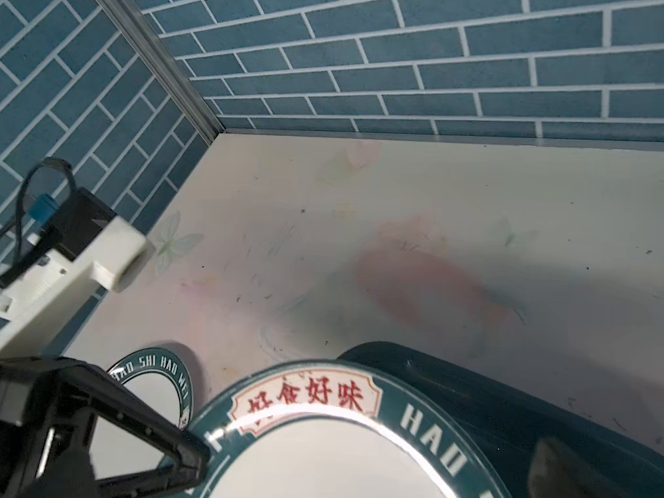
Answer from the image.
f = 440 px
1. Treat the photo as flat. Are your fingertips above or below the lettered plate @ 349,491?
above
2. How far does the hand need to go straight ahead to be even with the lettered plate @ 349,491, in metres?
approximately 0.064 metres
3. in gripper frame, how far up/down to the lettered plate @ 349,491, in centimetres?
10.7 centimetres down
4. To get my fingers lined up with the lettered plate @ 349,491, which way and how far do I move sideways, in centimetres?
2.1 centimetres to the right
